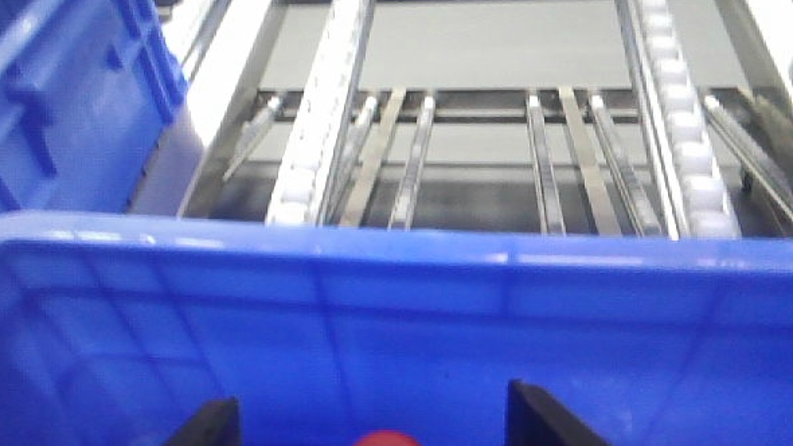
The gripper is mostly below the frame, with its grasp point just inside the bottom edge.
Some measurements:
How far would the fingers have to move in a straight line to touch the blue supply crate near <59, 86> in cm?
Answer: The blue supply crate near <59, 86> is 35.0 centimeters away.
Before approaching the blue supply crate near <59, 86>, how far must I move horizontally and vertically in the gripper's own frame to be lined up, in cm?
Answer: To center the blue supply crate near <59, 86> on the tool axis, the gripper moves 17.9 centimeters left and 2.9 centimeters up.
